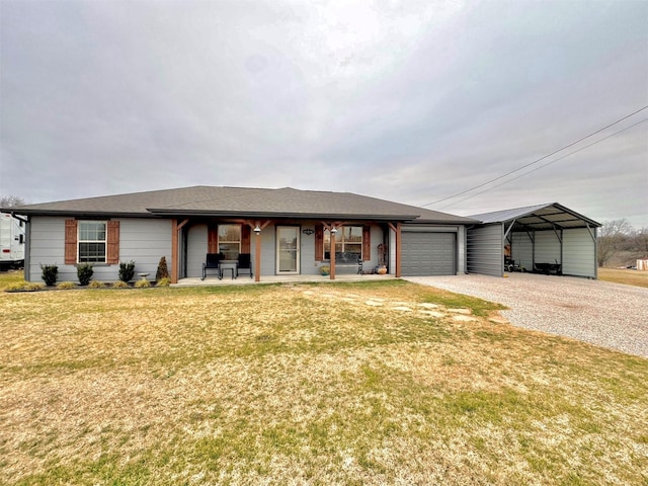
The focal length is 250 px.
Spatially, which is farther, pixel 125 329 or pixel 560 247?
pixel 560 247

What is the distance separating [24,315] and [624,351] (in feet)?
31.8

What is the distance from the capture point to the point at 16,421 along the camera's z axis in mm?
1947

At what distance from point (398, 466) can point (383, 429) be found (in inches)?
12.9

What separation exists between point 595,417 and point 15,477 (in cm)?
397

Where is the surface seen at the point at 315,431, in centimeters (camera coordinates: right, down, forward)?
(-6, 139, 186)

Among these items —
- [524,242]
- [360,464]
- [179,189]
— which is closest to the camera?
[360,464]

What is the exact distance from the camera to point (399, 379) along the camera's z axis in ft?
8.57

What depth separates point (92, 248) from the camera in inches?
337

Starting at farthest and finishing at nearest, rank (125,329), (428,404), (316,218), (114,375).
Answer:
(316,218)
(125,329)
(114,375)
(428,404)

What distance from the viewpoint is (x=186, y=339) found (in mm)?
3633

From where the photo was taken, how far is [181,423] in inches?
76.2

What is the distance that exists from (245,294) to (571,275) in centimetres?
1507

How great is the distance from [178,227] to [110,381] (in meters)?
6.47

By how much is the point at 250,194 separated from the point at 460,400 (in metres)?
10.6

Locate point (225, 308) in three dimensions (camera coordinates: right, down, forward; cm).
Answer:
(-209, 138, 535)

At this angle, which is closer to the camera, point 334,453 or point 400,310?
point 334,453

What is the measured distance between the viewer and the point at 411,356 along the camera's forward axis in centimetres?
312

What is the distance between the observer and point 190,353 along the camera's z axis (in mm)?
3176

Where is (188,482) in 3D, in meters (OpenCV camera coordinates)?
(-0.76, 1.34, 1.42)

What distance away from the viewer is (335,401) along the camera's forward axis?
2238 mm

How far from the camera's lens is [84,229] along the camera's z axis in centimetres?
852

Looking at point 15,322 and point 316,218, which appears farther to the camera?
point 316,218
